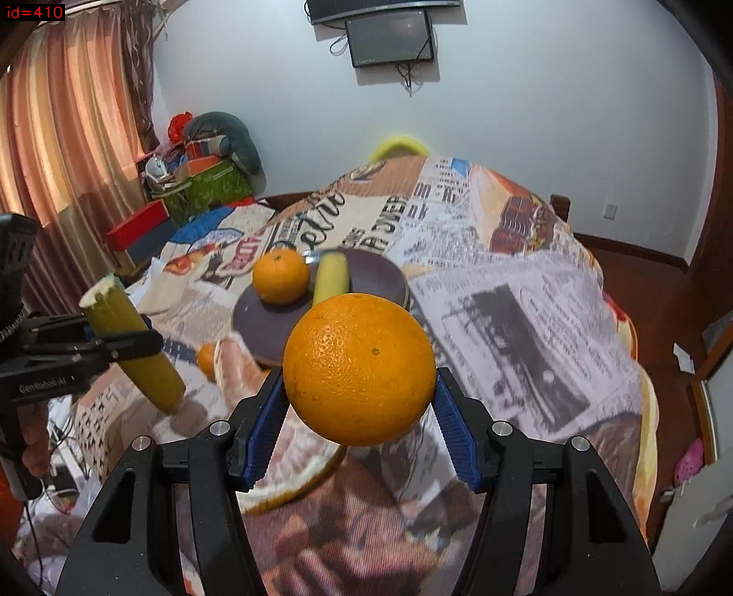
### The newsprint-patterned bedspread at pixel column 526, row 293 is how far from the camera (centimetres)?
28.9

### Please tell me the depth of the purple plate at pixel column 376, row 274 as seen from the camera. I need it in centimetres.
32.6

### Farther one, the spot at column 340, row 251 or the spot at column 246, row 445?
spot at column 340, row 251

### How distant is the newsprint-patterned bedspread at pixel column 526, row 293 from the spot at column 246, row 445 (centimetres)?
32.1

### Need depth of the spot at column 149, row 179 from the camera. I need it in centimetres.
138.0

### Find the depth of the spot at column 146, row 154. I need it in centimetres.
135.9

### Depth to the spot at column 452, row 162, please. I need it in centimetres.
60.7

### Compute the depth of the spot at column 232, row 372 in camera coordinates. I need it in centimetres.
19.7

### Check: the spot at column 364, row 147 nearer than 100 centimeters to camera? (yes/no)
No

